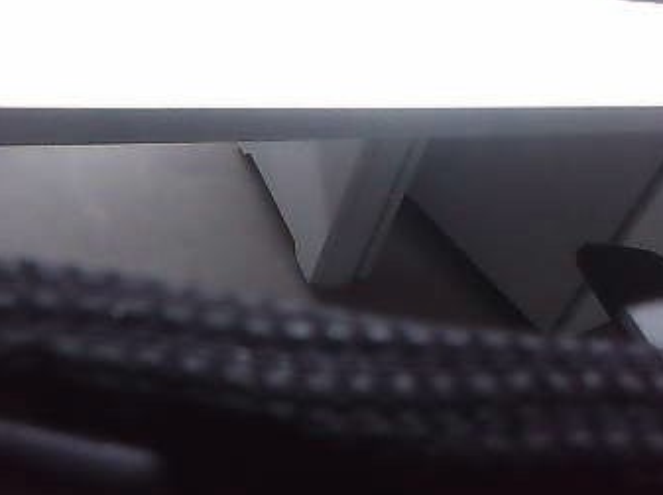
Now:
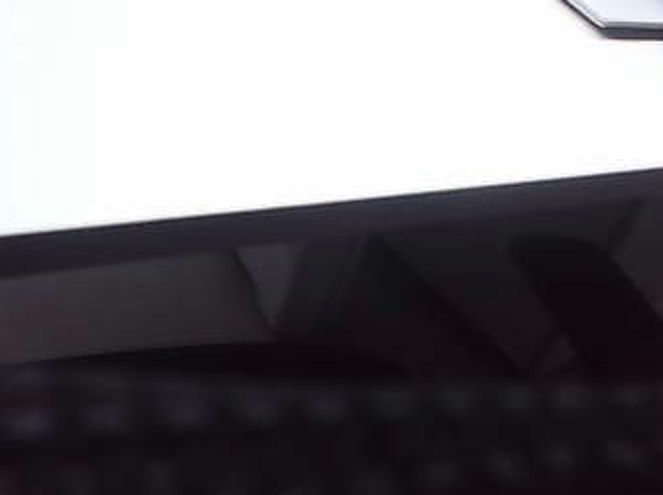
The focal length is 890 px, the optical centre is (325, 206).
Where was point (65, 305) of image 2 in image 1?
[120, 247]
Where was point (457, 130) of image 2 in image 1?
[461, 62]
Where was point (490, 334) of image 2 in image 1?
[518, 302]
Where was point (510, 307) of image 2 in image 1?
[538, 276]
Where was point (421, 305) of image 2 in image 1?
[454, 272]
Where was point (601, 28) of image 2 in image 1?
out of view
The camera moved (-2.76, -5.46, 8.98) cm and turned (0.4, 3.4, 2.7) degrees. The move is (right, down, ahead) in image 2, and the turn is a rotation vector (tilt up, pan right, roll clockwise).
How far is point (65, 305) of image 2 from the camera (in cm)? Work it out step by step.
Match in image 1: (120, 247)
Lens distortion: small
With the camera's turn undone = (120, 247) rotated by (-0.4, -3.4, -2.7) degrees = (66, 265)
Disparity in y = 265 - 305 = -40 px
Pixels from centre = 265 - 206 = 59 px
Depth = (focal length * move down - pixels from centre * move ahead) / disparity = (890 * (-5.46) - 59 * 8.98) / (-40) = (-4859.4 - 529.82) / (-40) = -5389.22 / (-40) = 134.7 cm
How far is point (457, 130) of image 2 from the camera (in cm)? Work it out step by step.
Match in image 1: (461, 62)
Lens distortion: small
With the camera's turn undone = (461, 62) rotated by (-0.4, -3.4, -2.7) degrees = (401, 64)
Disparity in y = 64 - 130 = -66 px
Pixels from centre = 64 - 206 = -142 px
Depth = (focal length * move down - pixels from centre * move ahead) / disparity = (890 * (-5.46) - (-142) * 8.98) / (-66) = (-4859.4 - (-1275.16)) / (-66) = -3584.24 / (-66) = 54.3 cm
